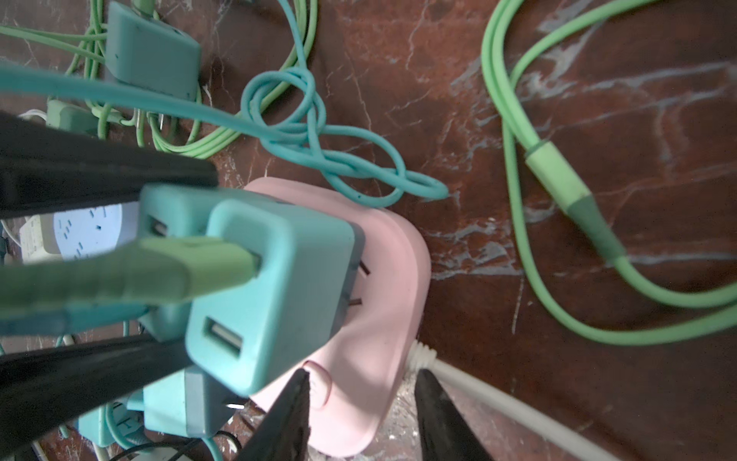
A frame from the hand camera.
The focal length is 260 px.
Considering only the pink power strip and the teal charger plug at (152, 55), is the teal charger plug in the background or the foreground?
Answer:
the background
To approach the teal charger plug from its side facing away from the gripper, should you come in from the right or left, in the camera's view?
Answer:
left
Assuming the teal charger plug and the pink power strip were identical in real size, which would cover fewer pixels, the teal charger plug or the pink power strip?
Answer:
the teal charger plug
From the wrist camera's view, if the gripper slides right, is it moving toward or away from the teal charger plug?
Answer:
away from
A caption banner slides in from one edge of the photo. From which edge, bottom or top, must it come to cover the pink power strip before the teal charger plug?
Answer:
bottom
